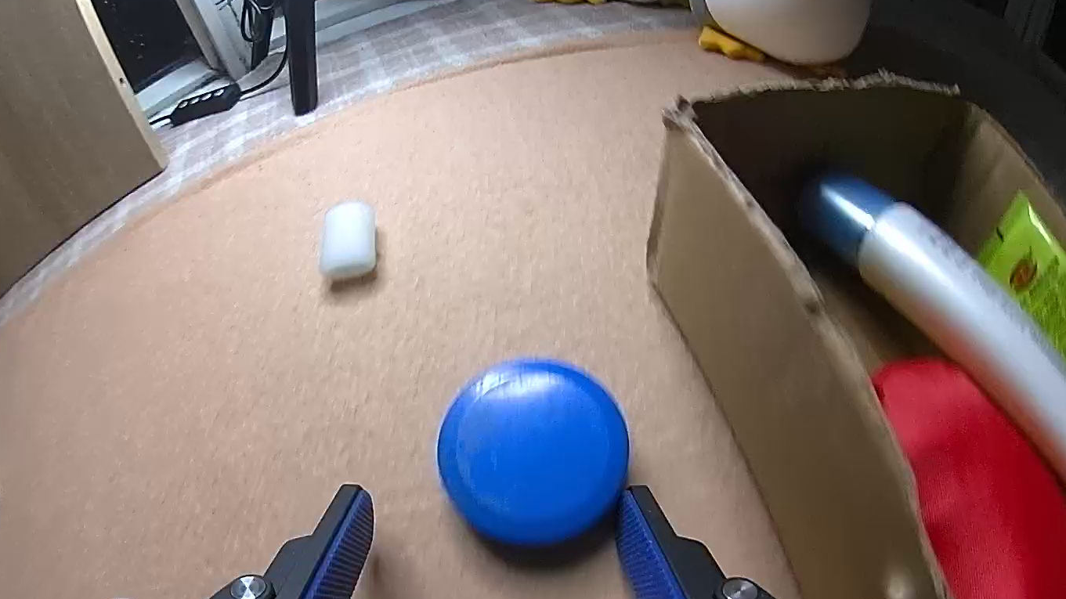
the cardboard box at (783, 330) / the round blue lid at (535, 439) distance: 6.6 cm
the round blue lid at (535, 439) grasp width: 4.9 cm
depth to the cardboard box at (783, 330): 8.2 cm
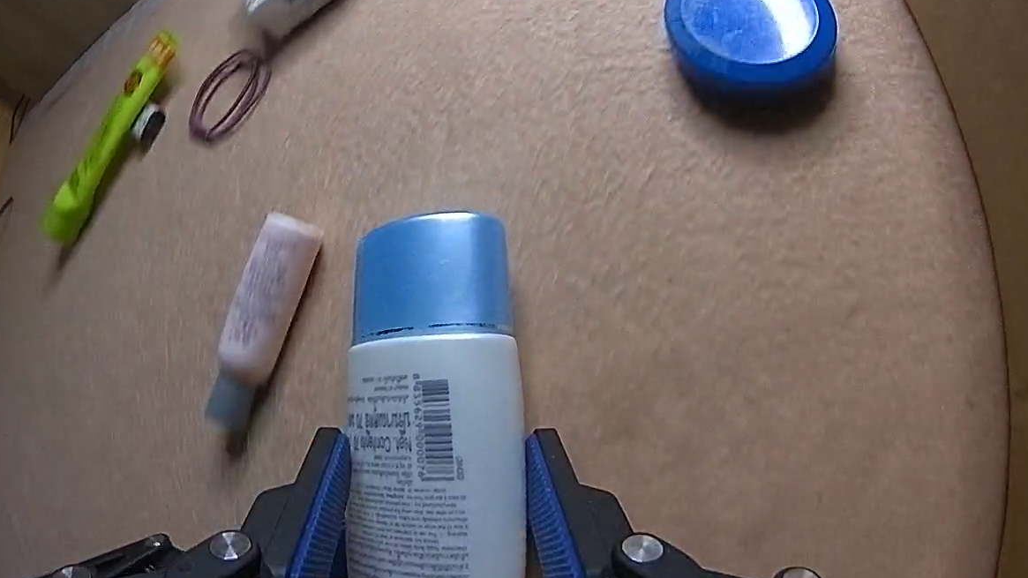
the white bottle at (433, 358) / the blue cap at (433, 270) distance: 2.0 cm
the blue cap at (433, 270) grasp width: 3.7 cm
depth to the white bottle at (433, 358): 11.4 cm
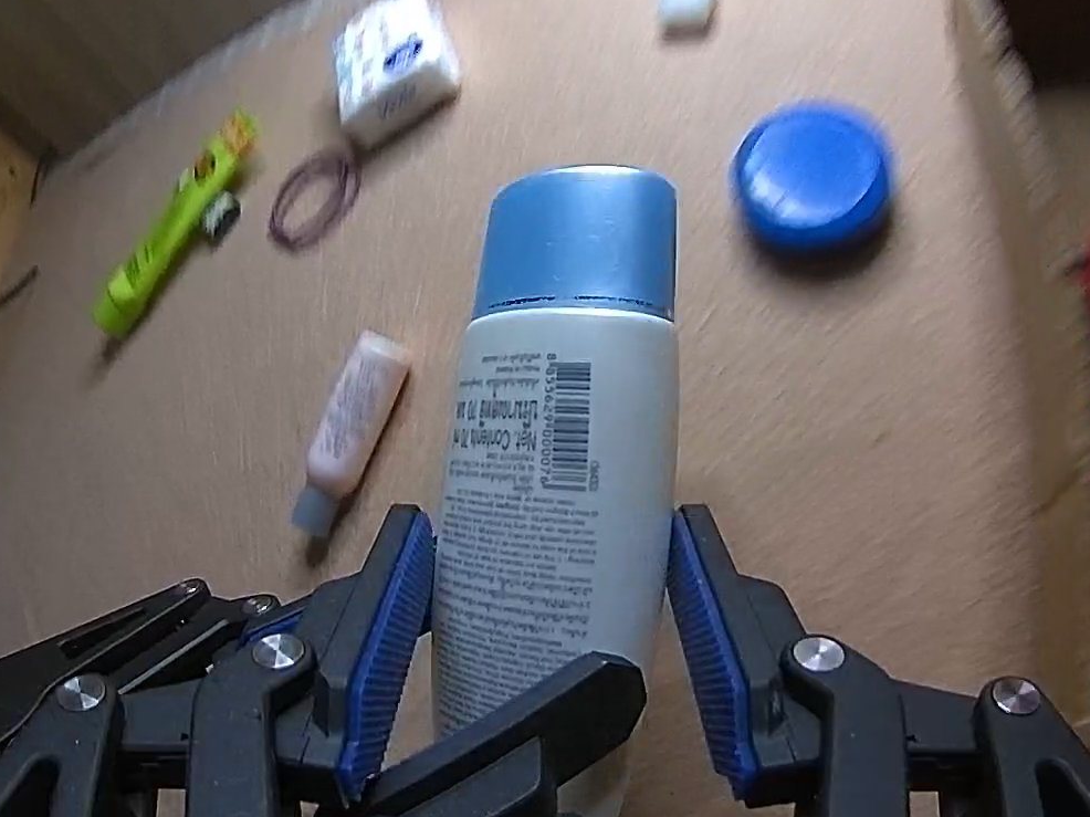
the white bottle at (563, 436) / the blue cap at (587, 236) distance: 3.7 cm
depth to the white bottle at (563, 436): 11.3 cm
